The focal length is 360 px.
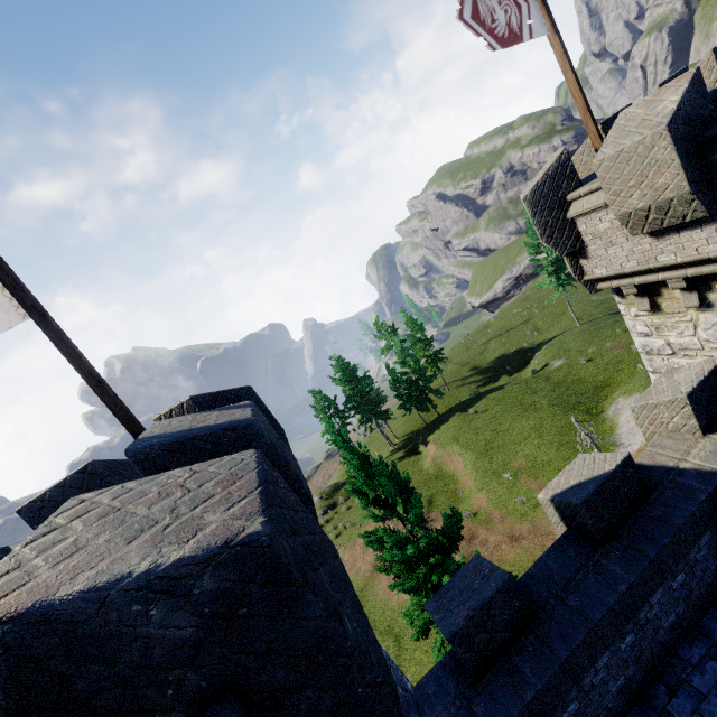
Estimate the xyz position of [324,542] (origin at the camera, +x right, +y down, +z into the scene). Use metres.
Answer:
(-0.26, 1.42, 2.76)

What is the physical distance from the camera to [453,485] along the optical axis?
31594 millimetres

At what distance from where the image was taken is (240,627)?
1644mm

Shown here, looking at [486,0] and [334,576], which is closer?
[334,576]

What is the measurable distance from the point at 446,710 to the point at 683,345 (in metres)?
9.39

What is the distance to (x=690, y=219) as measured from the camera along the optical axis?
21.5 feet

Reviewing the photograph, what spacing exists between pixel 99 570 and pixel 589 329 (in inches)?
1823

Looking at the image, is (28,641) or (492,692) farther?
(492,692)

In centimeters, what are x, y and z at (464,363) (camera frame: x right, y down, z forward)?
(1620, 77, 5484)

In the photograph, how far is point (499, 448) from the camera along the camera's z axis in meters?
29.7

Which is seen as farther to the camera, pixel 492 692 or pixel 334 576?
pixel 492 692

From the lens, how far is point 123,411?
217 inches

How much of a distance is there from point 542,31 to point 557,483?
9.34 meters

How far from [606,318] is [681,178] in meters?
41.2

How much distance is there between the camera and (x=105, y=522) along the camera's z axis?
2.04 metres

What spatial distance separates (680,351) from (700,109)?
215 inches

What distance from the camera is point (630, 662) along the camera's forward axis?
5.53 metres

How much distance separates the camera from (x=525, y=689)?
16.5ft

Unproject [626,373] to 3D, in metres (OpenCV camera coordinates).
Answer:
(21.76, 1.23, 29.08)

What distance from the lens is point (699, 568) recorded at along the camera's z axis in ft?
19.5

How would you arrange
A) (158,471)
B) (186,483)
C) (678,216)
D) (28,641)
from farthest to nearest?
(678,216) → (158,471) → (186,483) → (28,641)

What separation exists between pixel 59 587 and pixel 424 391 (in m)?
41.5

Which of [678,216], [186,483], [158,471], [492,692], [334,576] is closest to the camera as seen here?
[334,576]
